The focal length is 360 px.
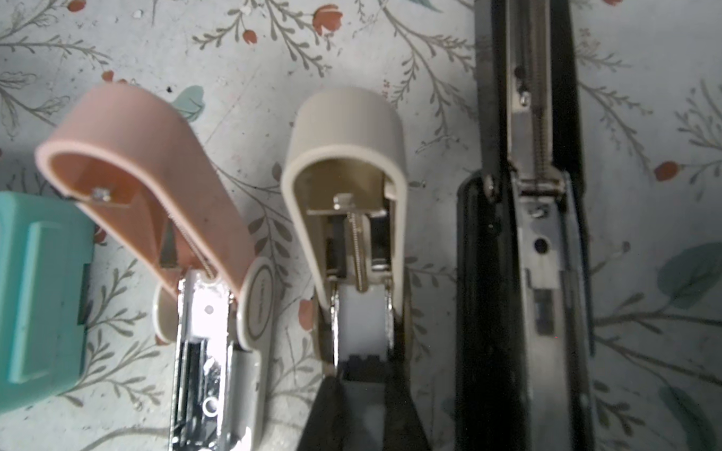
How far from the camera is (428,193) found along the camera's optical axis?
124mm

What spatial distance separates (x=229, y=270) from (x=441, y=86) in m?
0.092

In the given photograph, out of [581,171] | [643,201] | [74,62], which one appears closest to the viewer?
[581,171]

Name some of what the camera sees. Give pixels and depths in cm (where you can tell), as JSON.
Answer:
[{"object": "small pink plastic stapler", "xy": [211, 325], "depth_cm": 10.6}, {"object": "small beige plastic stapler", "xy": [349, 143]}, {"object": "long black metal stapler", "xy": [531, 105], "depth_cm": 9.7}]

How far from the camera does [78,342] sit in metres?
0.127

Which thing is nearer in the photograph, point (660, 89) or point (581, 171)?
point (581, 171)

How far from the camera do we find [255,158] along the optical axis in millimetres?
130

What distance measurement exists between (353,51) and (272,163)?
50 mm

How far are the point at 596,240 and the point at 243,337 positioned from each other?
0.114 meters

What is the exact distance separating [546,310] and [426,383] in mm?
47

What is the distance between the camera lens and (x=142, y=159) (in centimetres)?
6.1

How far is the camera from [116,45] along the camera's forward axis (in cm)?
13.8

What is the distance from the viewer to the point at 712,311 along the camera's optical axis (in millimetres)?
114

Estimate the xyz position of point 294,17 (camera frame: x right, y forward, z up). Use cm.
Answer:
(-2.6, 13.2, 7.6)

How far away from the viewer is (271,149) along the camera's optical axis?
13.0 centimetres

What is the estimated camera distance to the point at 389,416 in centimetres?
8.2

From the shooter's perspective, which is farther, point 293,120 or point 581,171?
point 293,120

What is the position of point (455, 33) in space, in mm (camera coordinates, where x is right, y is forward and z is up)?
(35, 127, 67)
